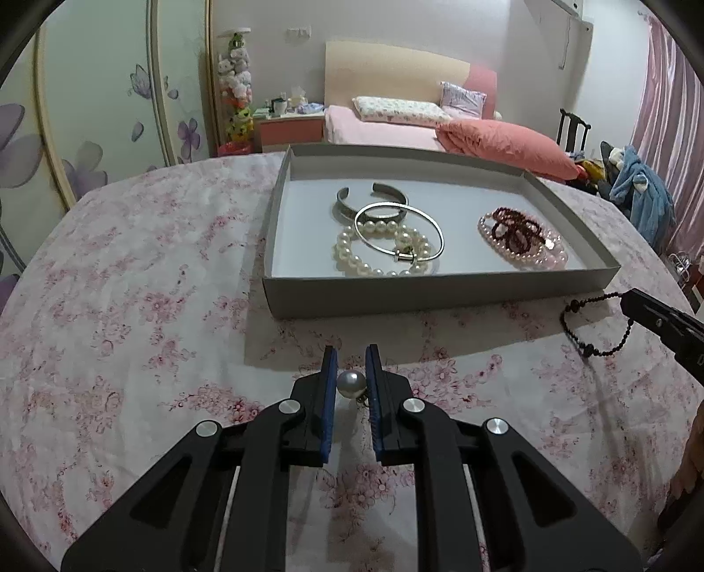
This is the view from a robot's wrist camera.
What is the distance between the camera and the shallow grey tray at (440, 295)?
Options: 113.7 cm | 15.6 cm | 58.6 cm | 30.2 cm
15.6 cm

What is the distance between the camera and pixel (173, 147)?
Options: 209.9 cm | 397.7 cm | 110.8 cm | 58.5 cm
110.8 cm

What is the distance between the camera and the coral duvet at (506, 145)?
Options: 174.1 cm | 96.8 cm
96.8 cm

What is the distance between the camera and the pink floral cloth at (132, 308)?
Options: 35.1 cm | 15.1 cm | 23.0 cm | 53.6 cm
15.1 cm

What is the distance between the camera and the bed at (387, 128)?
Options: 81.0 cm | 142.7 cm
142.7 cm

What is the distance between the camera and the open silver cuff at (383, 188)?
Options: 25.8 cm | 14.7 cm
25.8 cm

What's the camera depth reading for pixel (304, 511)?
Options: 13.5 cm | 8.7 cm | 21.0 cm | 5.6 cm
8.7 cm

